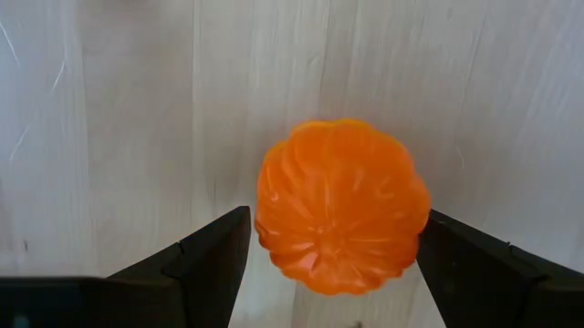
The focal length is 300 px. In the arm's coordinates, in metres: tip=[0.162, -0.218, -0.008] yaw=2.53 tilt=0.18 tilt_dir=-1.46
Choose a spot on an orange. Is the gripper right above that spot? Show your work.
Orange: at (343, 197)
Where the gripper would land: (322, 218)
Error right in the image ~ 0.007 m
Error up in the image ~ 0.017 m
Image right, in the arm's axes = (cos(yaw), sin(yaw)) = (cos(2.53), sin(2.53)) = (-0.819, 0.574)
Image up, in the arm's axes = (-sin(yaw), cos(yaw)) = (-0.574, -0.819)
Move = error right * image right + error up * image up = 0.007 * (-0.819, 0.574) + 0.017 * (-0.574, -0.819) = (-0.015, -0.010) m
Goal = tip + move = (0.162, -0.218) + (-0.015, -0.010) = (0.147, -0.228) m
Length of the move = sqrt((-0.015)**2 + (-0.010)**2) = 0.018 m
Lined up (within 0.02 m)? 0.018 < 0.02, so yes
